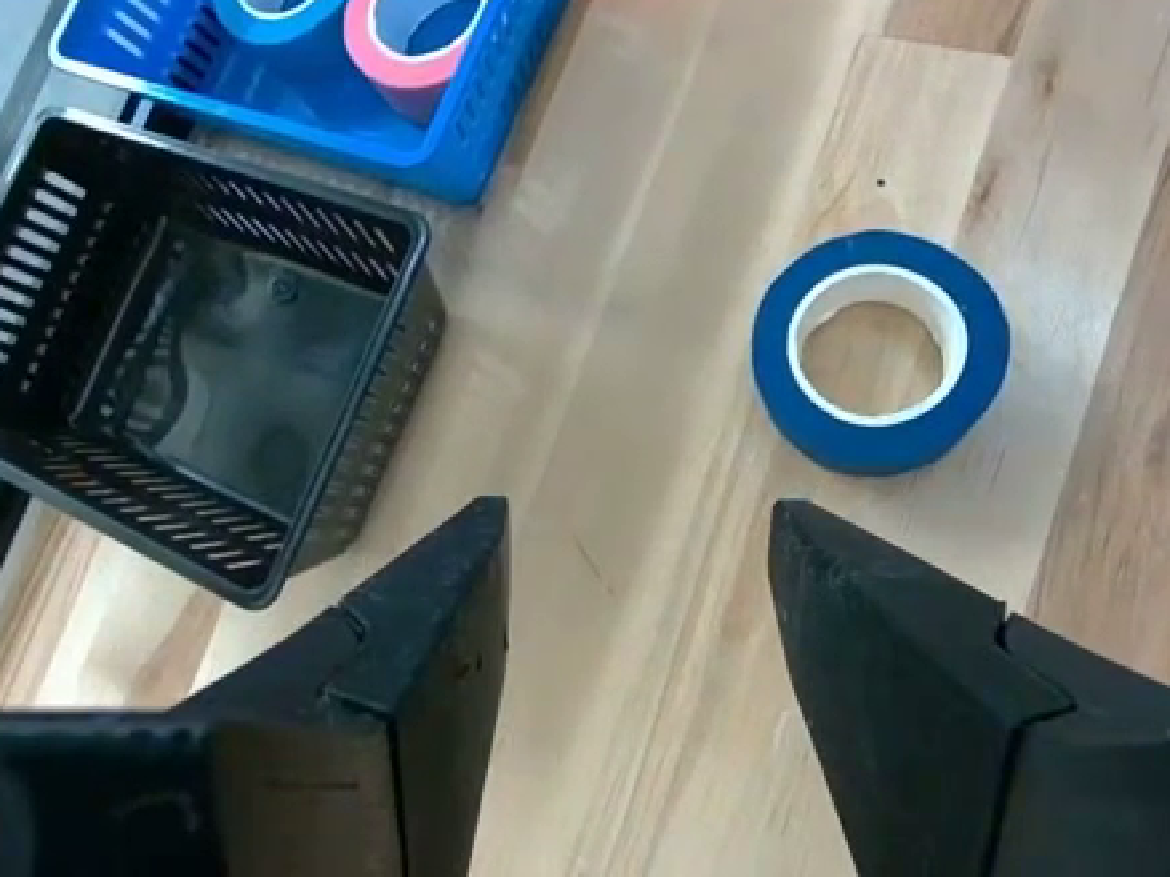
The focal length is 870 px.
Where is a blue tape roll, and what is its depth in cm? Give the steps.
Pixel: (880, 265)
Edges: (788, 439), (963, 263)
Size in the image = √((963 - 788)² + (439 - 263)²) = 248 px
True size ≈ 6.2 cm
Depth = focal length × true size / size in the image = 870 × 6.2 / 248 = 21.8 cm
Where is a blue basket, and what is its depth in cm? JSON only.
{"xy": [145, 41], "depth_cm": 30.1}
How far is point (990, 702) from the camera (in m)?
0.06
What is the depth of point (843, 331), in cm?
24.6
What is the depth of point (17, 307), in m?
0.29
